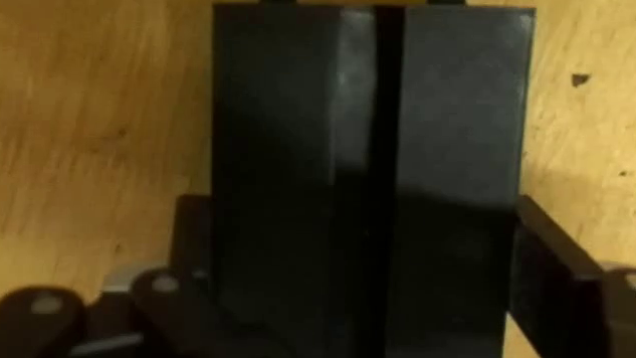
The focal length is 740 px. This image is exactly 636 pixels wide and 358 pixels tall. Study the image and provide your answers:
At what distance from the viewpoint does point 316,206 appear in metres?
0.153

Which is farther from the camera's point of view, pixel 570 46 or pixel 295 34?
pixel 570 46

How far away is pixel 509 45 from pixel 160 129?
7.8cm

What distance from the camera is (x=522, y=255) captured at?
158 millimetres

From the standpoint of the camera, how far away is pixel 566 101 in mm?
190

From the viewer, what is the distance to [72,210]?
171 millimetres

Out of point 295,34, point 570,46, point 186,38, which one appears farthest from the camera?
point 570,46

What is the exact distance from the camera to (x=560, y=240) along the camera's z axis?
0.488ft

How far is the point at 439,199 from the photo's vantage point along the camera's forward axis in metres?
0.156

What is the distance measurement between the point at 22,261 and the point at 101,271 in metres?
0.019

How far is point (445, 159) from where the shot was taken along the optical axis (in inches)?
6.06

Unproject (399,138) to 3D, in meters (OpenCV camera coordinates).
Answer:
(0.016, -0.008, 0.152)

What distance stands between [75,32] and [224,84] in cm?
4.1

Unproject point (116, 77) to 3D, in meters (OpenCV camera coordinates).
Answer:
(-0.046, -0.023, 0.165)

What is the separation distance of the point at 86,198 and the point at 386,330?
7.5 cm

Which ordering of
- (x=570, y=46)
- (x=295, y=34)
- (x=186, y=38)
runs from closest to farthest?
(x=295, y=34)
(x=186, y=38)
(x=570, y=46)

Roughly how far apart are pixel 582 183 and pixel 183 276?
0.117m

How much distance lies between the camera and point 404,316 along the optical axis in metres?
0.161

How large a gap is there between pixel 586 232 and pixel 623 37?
50 millimetres

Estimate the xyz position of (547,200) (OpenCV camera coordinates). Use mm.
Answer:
(57, 5, 197)

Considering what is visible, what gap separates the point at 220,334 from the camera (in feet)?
0.329
